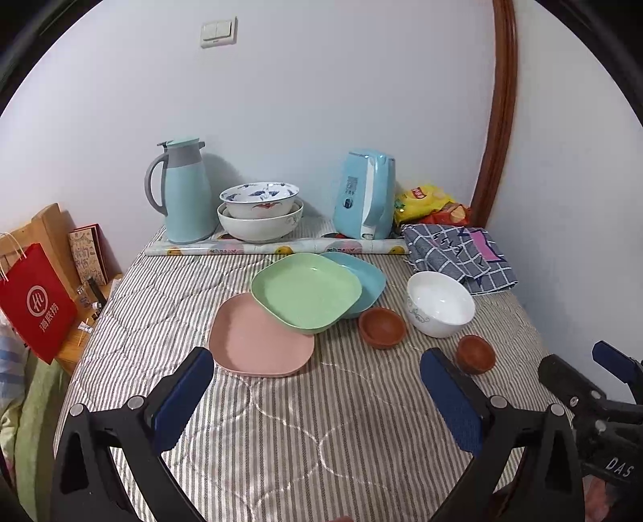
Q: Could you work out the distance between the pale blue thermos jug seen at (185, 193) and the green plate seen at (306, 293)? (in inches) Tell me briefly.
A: About 13.7 inches apart.
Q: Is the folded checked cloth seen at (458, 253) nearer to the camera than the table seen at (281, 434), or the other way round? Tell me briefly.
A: The nearer one is the table.
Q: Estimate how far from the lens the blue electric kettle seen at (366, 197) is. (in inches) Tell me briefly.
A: Looks like 19.5 inches.
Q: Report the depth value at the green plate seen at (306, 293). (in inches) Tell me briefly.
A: The green plate seen at (306, 293) sits about 14.7 inches away.
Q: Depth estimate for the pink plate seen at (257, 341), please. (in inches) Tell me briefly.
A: It's 13.2 inches away.
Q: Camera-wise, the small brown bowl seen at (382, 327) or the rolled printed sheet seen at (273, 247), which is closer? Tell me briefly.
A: The nearer one is the small brown bowl.
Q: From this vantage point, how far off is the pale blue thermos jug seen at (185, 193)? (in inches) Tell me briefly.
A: Roughly 18.0 inches.
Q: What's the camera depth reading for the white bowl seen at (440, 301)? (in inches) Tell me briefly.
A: About 15.5 inches.
